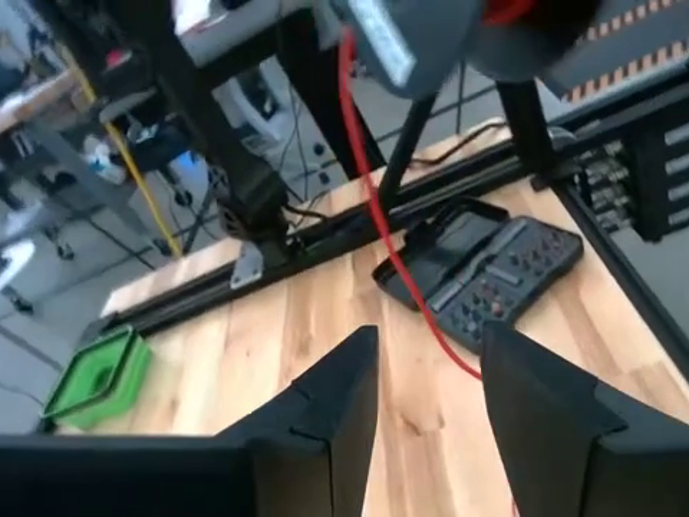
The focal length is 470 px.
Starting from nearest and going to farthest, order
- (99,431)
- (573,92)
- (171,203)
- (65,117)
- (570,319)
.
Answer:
(570,319) < (99,431) < (573,92) < (65,117) < (171,203)

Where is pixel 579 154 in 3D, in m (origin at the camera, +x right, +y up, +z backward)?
(0.293, 0.130, -0.553)

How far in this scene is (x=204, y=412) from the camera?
1.851 ft

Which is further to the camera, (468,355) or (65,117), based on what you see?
(65,117)

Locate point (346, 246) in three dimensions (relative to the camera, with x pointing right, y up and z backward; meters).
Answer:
(0.005, 0.017, -0.652)

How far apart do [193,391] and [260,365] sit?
101mm

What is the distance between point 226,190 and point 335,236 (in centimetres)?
16.0

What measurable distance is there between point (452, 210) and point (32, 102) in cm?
282.7

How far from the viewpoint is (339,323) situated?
0.558 meters

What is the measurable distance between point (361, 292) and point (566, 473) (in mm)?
516

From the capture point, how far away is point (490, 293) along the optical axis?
1.471ft

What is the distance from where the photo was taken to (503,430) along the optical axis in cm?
8.7

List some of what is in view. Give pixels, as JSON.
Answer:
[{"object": "loose red cord", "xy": [418, 297]}]

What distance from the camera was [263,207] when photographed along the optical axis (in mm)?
614

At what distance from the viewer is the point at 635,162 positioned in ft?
1.813

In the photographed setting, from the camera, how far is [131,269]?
10.015ft

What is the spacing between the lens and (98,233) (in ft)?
11.998

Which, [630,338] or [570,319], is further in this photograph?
[570,319]
